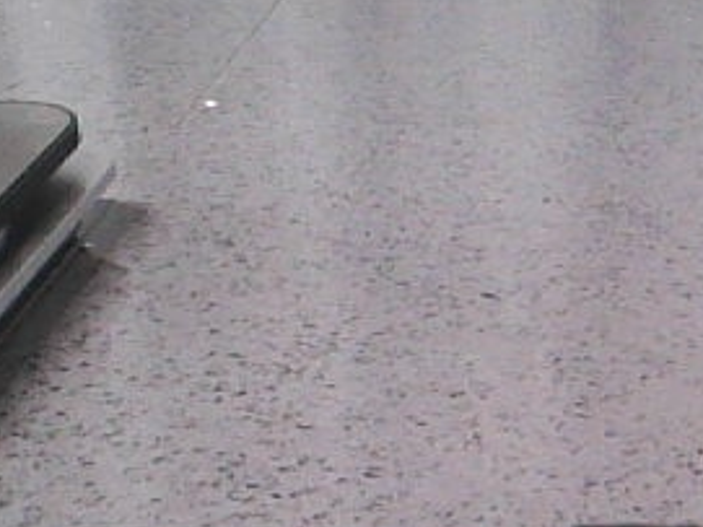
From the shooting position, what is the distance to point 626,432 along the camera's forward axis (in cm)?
29.2

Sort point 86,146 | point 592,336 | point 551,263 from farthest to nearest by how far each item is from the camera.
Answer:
point 86,146, point 551,263, point 592,336

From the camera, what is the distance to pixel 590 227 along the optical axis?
1.301 ft

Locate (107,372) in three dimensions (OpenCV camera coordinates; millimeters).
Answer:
(-60, 27, 329)

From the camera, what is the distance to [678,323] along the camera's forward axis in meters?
0.337

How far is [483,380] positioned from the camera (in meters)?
0.316

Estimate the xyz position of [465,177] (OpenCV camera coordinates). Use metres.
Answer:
(0.039, -0.030, 0.439)

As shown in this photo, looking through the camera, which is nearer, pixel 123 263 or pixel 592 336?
pixel 592 336

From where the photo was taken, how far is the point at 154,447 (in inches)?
11.73

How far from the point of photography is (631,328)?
1.105 ft

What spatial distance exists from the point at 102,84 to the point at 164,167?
103 millimetres

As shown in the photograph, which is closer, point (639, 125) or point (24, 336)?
point (24, 336)

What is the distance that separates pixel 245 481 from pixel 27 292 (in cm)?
9.3

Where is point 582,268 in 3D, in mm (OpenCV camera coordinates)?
(68, 1, 370)

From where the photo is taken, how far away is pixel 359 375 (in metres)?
0.322

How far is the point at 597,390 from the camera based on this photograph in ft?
1.015

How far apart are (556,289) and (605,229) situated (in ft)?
0.147

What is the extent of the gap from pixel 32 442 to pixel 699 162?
25.2 cm

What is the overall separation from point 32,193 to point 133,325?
43 mm

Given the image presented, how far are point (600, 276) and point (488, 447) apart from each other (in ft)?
0.309

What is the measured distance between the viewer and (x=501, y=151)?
0.458 m

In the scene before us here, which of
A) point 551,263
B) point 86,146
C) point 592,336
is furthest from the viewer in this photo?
point 86,146

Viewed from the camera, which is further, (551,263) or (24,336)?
(551,263)
